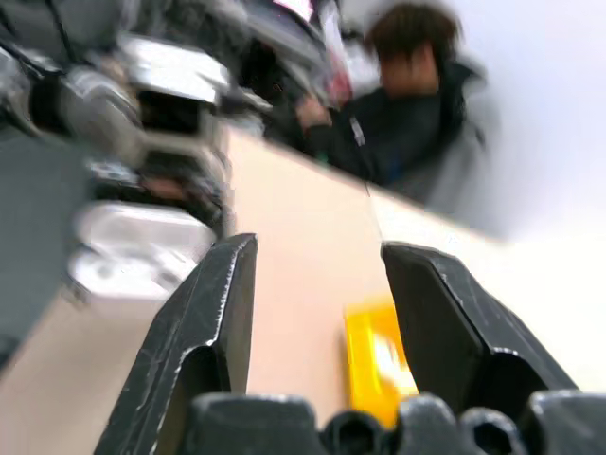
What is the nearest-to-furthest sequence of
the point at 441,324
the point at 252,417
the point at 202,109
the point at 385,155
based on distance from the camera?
1. the point at 252,417
2. the point at 441,324
3. the point at 202,109
4. the point at 385,155

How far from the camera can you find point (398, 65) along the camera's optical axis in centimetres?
98.7

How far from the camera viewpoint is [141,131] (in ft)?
0.694

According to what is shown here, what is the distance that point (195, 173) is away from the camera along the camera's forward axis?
225mm

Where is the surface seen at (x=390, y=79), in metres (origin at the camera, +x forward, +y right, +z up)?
(1.021, 0.251, 0.403)

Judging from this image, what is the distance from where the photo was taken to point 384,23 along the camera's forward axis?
94.3 centimetres

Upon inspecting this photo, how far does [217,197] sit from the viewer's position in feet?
0.790

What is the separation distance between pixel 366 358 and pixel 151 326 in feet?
1.039

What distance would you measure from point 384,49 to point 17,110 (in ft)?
2.914

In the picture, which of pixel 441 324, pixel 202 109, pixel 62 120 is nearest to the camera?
pixel 441 324

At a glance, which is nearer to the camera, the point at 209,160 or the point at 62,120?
the point at 209,160

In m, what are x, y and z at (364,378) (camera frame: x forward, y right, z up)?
(0.329, 0.058, -0.134)

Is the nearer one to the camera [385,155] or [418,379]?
[418,379]

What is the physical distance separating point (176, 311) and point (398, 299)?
52 mm

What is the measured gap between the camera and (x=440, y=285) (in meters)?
0.069

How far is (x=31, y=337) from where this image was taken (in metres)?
0.281

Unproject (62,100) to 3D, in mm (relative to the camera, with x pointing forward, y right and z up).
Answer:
(273, -173, 92)

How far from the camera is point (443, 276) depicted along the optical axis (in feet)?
0.228

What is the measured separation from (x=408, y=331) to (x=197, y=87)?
0.173 m

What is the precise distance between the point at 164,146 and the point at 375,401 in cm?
25.7

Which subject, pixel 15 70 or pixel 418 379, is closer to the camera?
pixel 418 379

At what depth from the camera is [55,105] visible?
11.15 inches

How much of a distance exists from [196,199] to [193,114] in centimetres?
5.3
